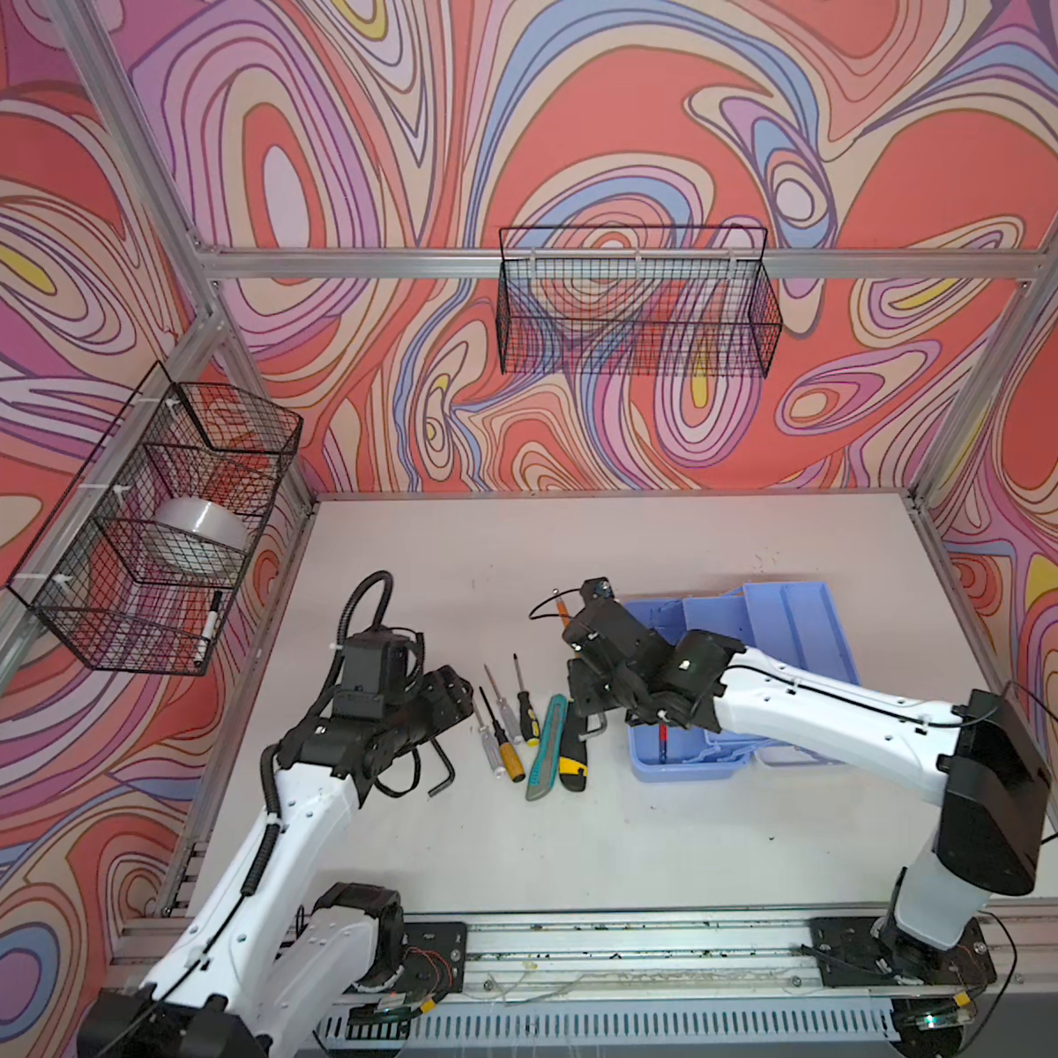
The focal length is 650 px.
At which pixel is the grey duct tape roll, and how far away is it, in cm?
(211, 519), 75.2 cm
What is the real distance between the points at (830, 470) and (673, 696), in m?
0.85
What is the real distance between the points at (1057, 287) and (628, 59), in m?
0.68
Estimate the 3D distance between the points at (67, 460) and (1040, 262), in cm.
126.3
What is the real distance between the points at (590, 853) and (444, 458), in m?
0.74
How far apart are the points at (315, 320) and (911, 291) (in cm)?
92.2
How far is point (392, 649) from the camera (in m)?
0.64
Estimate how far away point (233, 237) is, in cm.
90.5
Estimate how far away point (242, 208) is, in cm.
87.5
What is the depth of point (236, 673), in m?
1.03
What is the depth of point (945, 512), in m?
1.23
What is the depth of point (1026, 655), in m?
0.99
